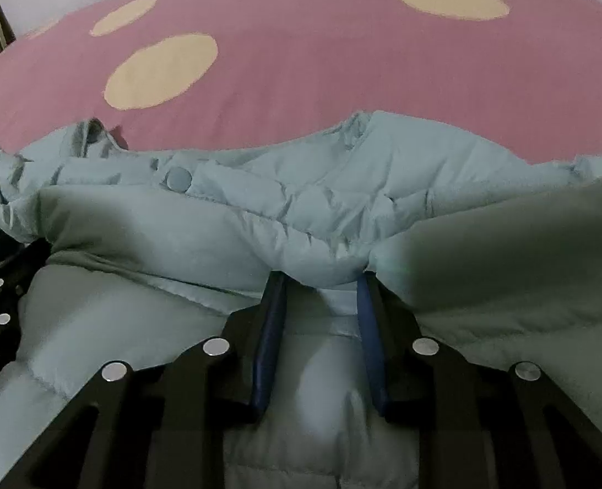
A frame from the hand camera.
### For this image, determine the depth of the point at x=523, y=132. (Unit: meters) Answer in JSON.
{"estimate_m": 0.14}

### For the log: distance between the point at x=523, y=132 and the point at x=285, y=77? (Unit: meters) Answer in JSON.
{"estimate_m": 0.14}

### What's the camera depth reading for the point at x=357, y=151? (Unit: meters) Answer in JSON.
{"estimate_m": 0.13}

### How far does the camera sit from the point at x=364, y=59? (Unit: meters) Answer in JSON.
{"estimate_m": 0.19}

